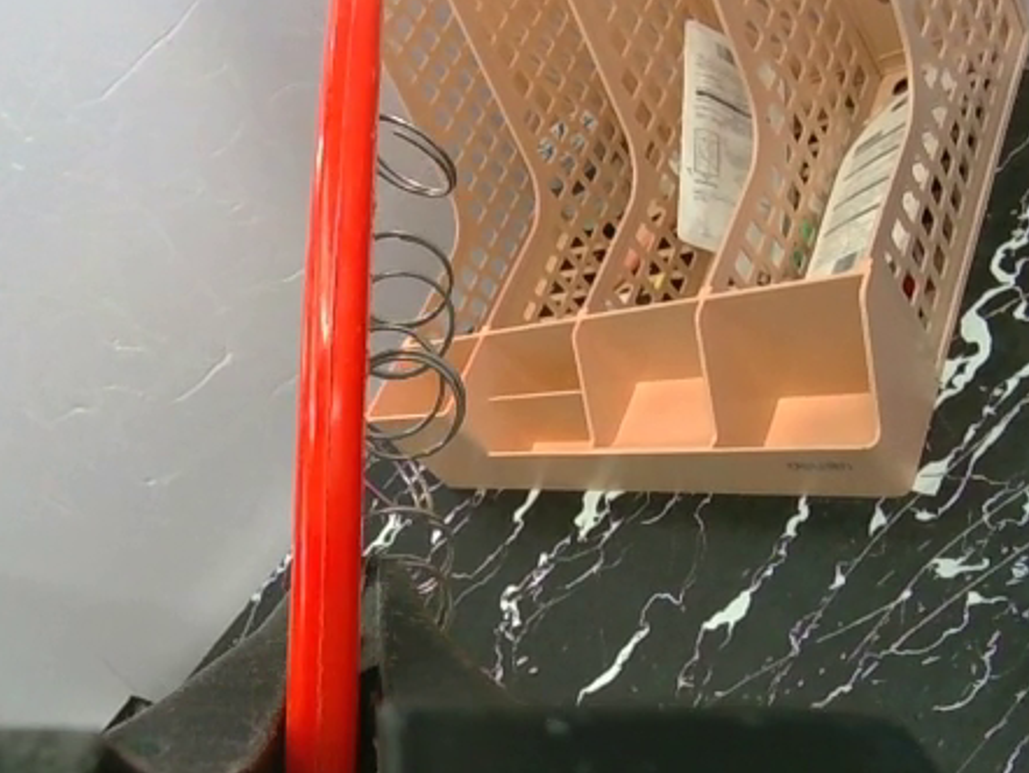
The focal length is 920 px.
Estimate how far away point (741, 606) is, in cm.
45.3
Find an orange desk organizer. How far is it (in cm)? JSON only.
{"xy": [627, 357], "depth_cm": 53.1}
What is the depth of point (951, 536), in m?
0.400
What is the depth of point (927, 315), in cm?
44.3
